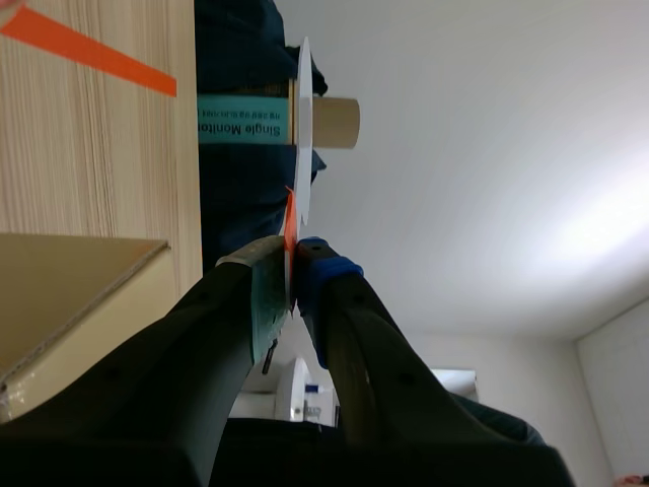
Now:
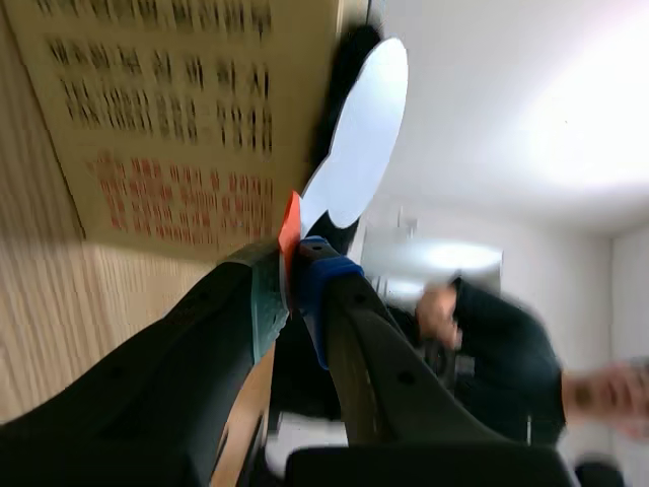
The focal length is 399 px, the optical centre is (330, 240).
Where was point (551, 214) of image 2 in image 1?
[511, 325]
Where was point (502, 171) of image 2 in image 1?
[454, 294]
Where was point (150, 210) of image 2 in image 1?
out of view
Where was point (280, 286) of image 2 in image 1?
on the gripper
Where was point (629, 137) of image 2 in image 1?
[556, 254]
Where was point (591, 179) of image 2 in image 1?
[537, 291]
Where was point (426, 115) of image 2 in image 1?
[371, 254]
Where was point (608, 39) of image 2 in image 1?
[510, 183]
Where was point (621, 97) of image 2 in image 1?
[537, 224]
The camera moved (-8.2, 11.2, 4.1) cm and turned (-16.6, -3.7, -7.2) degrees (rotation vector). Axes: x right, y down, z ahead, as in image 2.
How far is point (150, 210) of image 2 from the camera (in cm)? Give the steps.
Match in image 1: out of view, so can't triangulate
Estimated depth: about 15.1 cm
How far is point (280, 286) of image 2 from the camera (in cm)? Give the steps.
Match in image 1: it moves with the camera, so can't triangulate
Estimated depth: about 11.6 cm
